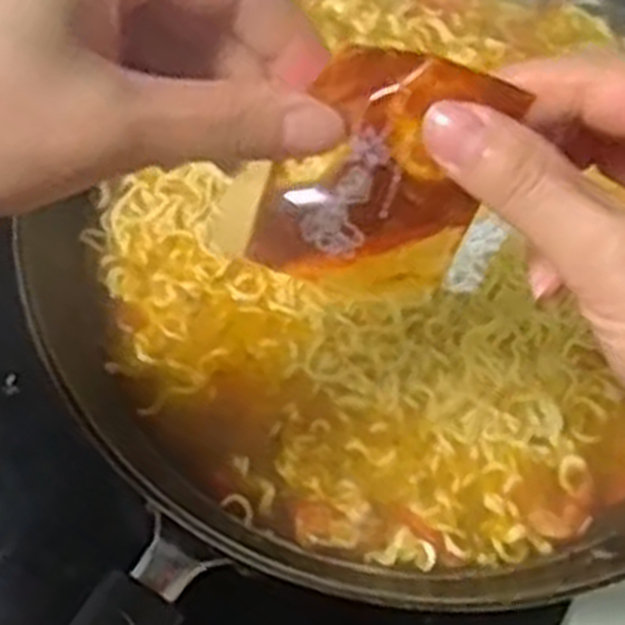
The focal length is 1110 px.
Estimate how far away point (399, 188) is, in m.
0.258
